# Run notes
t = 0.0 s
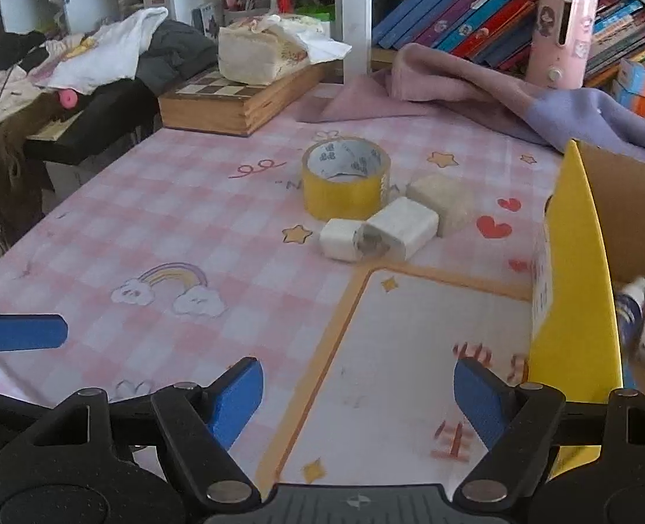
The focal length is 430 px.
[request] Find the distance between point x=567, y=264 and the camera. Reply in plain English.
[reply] About 0.227 m.
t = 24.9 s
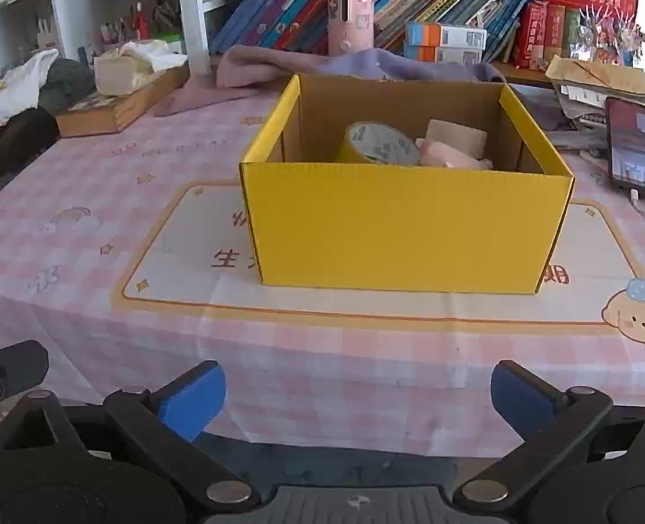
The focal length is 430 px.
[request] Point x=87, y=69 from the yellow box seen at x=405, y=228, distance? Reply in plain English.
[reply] I'd say 0.882 m.
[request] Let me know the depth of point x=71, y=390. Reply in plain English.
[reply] 0.484 m, roughly.
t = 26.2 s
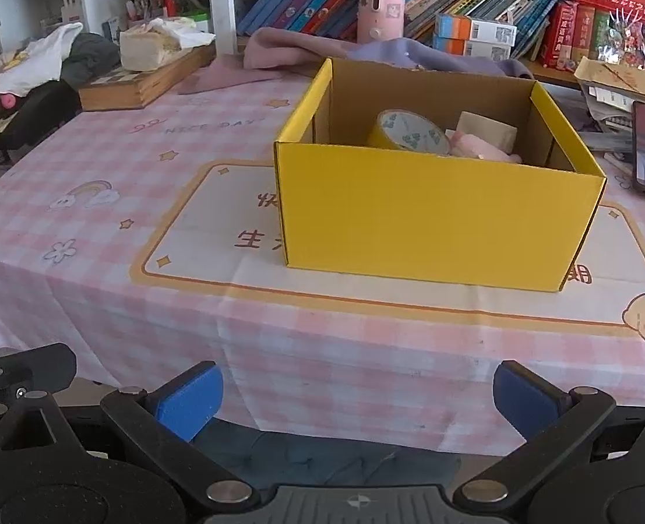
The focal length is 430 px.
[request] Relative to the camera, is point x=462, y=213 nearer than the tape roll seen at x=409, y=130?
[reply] yes
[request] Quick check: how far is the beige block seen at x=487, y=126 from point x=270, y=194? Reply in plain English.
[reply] Just about 0.238 m.
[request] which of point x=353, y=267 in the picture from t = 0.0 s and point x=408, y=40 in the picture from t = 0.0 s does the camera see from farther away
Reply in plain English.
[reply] Point x=408, y=40 in the picture from t = 0.0 s is further.
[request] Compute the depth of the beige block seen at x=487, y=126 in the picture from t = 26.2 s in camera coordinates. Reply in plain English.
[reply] Close to 0.405 m.
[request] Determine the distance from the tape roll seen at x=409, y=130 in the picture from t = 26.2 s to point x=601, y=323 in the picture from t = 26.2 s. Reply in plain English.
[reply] About 0.262 m, straight-line.
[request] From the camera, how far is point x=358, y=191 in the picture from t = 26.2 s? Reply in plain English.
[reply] I'd estimate 0.307 m.
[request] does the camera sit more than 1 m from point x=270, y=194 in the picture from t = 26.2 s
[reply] no
